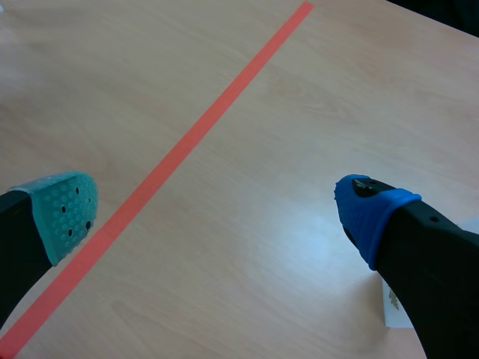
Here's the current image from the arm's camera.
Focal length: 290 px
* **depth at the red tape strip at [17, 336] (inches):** 9.7
